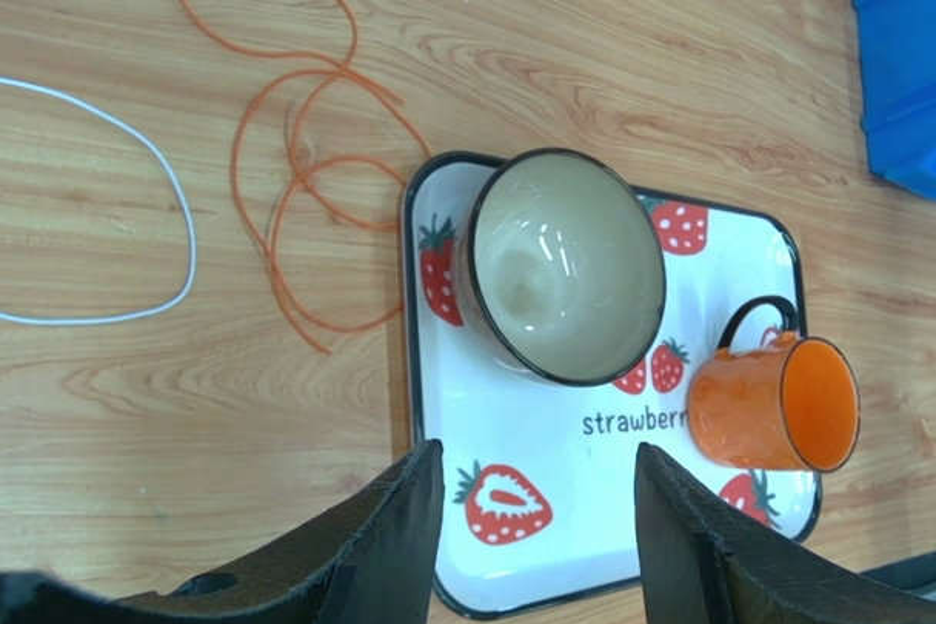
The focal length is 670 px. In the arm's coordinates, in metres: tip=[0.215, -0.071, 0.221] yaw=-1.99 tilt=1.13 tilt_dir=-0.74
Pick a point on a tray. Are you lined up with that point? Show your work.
Tray: pixel (539, 439)
Spot straight below the gripper: (295, 465)
Error right in the image ≈ 0.145 m
Error up in the image ≈ 0.020 m
Image right, in the arm's axes = (cos(yaw), sin(yaw)) = (cos(-1.99), sin(-1.99)) = (-0.407, -0.913)
Image up, in the arm's axes = (-sin(yaw), cos(yaw)) = (0.913, -0.407)
Move = error right · image right + error up · image up = 0.145 · (-0.407, -0.913) + 0.020 · (0.913, -0.407) = (-0.041, -0.141) m
Target = tip + move = (0.215, -0.071) + (-0.041, -0.141) = (0.174, -0.212) m
Distance to move = √((-0.041)² + (-0.141)²) = 0.147 m
Lined up (within 0.02 m)? 0.147 ≥ 0.02, so no
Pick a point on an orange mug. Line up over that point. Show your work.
Orange mug: pixel (772, 393)
Spot straight below the gripper: (295, 465)
Error right in the image ≈ 0.268 m
Error up in the image ≈ 0.050 m
Image right, in the arm's axes = (cos(yaw), sin(yaw)) = (cos(-1.99), sin(-1.99)) = (-0.407, -0.913)
Image up, in the arm's axes = (-sin(yaw), cos(yaw)) = (0.913, -0.407)
Move = error right · image right + error up · image up = 0.268 · (-0.407, -0.913) + 0.050 · (0.913, -0.407) = (-0.063, -0.265) m
Target = tip + move = (0.215, -0.071) + (-0.063, -0.265) = (0.152, -0.336) m
Distance to move = √((-0.063)² + (-0.265)²) = 0.272 m
Lined up already (within 0.02 m)? 0.272 ≥ 0.02, so no
